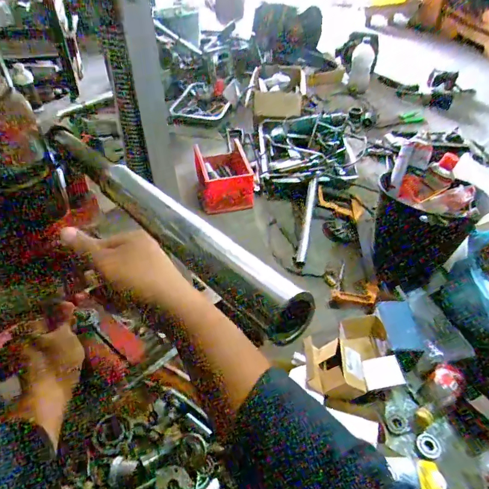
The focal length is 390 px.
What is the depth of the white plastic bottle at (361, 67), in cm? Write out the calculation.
Opposite edges: (366, 43), (355, 92)
True size ≈ 21.1 cm
Size in the image = √((366 - 355)² + (92 - 43)²) = 50 px
Depth = focal length · true size / size in the image = 390 · 21.1 / 50 = 164.6 cm
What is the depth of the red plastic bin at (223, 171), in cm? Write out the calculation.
Opposite edges: (235, 138), (235, 211)
True size ≈ 21.8 cm
Size in the image = 211 - 138 = 73 px
Depth = focal length · true size / size in the image = 390 · 21.8 / 73 = 116.5 cm
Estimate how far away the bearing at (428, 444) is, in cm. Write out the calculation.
Opposite edges: (428, 433), (428, 459)
True size ≈ 4.5 cm
Size in the image = 459 - 433 = 26 px
Depth = focal length · true size / size in the image = 390 · 4.5 / 26 = 67.5 cm
